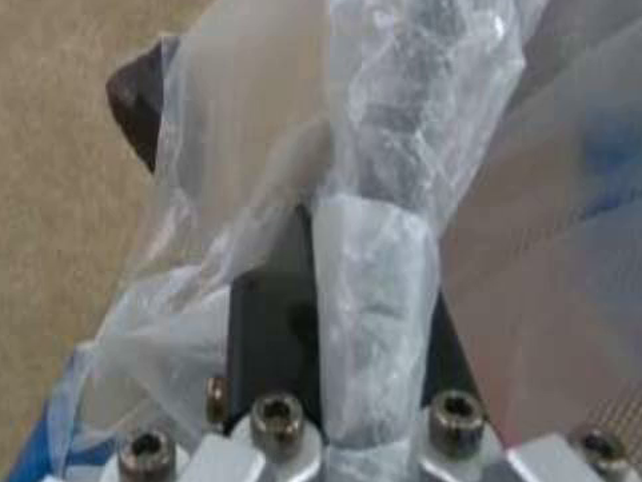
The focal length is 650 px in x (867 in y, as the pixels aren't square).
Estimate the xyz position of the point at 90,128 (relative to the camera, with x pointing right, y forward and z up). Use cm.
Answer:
(-20.2, 55.4, 7.4)

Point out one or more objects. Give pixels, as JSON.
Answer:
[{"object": "liner", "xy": [373, 314]}]

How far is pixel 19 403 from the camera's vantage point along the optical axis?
1.373 ft

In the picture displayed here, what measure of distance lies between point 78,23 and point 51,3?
0.103 ft

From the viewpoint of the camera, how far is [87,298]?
1.561 ft

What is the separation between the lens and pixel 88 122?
55.8cm

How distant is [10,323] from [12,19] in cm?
25.6

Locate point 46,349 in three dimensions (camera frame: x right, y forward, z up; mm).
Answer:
(-195, 444, -57)

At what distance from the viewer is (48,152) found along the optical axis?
528 mm

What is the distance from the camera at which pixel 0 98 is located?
0.538 m

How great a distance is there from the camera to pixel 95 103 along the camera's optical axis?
570 mm

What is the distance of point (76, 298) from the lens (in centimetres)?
47.2

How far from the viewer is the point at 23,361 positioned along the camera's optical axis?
0.434 metres
